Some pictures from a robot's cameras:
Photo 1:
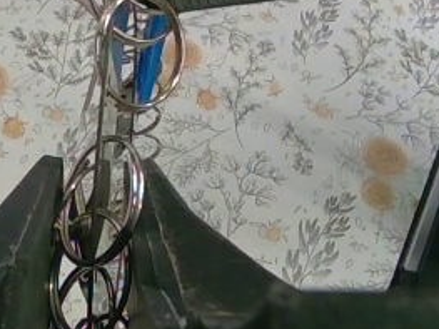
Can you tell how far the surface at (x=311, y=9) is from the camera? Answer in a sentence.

The estimated depth of the surface at (x=311, y=9) from the camera is 68.2 centimeters.

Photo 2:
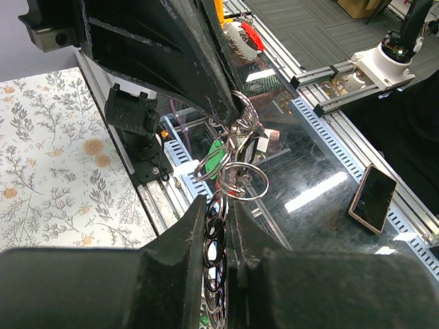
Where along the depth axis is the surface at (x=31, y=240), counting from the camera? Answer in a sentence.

The camera sees the surface at (x=31, y=240) at a depth of 44.4 centimeters.

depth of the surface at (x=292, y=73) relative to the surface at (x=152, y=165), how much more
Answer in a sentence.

Relative to the camera, the surface at (x=292, y=73) is deeper than the surface at (x=152, y=165) by 25.7 centimeters.

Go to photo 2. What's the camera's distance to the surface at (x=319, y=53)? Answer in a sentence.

Looking through the camera, the surface at (x=319, y=53) is about 231.1 centimeters away.

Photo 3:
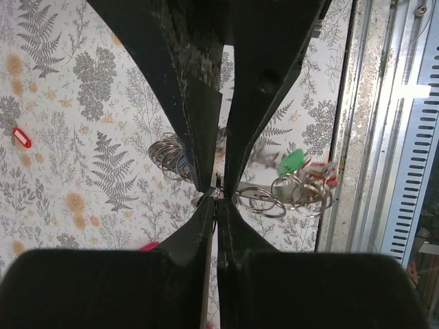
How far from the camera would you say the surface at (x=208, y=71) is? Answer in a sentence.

The z-distance from the camera to the surface at (x=208, y=71) is 11.2 centimeters.

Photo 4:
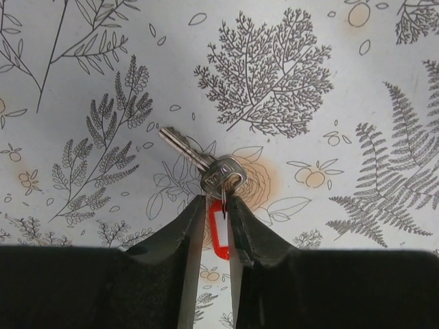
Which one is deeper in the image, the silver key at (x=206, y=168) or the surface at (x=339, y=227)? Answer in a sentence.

Between the surface at (x=339, y=227) and the silver key at (x=206, y=168), the more distant from the lens is the surface at (x=339, y=227).

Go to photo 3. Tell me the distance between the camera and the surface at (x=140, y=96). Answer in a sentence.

The distance between the lens and the surface at (x=140, y=96) is 45.5 centimeters.

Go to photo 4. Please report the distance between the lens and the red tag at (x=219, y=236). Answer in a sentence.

The red tag at (x=219, y=236) is at a depth of 16.1 centimeters.

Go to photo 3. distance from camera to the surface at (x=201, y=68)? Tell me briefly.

The scene depth at the surface at (x=201, y=68) is 10.4 centimeters.

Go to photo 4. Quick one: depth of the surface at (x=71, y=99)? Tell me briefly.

The scene depth at the surface at (x=71, y=99) is 12.6 centimeters.

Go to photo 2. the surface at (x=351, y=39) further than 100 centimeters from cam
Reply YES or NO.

YES

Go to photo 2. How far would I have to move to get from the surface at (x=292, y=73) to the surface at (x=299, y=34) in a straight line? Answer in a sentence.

Going straight from the surface at (x=292, y=73) to the surface at (x=299, y=34) covers 191.3 centimeters.

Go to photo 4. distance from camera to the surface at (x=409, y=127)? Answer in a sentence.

As far as I can tell, the surface at (x=409, y=127) is 13.6 centimeters from the camera.

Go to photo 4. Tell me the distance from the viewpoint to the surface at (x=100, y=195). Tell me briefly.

The depth of the surface at (x=100, y=195) is 15.2 centimeters.

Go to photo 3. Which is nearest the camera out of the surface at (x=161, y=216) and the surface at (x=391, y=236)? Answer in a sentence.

Of the surface at (x=161, y=216) and the surface at (x=391, y=236), nearest the camera position is the surface at (x=391, y=236).

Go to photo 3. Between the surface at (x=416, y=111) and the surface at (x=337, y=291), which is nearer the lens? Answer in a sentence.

Comparing the surface at (x=337, y=291) with the surface at (x=416, y=111), the nearer to the camera is the surface at (x=337, y=291).

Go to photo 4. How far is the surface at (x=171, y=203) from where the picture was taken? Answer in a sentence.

The surface at (x=171, y=203) has a depth from the camera of 15.6 centimeters.

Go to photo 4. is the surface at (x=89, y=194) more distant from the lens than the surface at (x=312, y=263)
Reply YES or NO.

YES

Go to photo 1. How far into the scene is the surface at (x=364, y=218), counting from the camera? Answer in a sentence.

The distance from the camera to the surface at (x=364, y=218) is 56.8 centimeters.

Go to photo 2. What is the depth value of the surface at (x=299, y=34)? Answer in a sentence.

From where the picture was taken, the surface at (x=299, y=34) is about 240.1 centimeters away.

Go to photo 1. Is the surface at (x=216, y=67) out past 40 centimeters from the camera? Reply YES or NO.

YES

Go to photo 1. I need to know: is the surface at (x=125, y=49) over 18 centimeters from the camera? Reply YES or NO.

NO

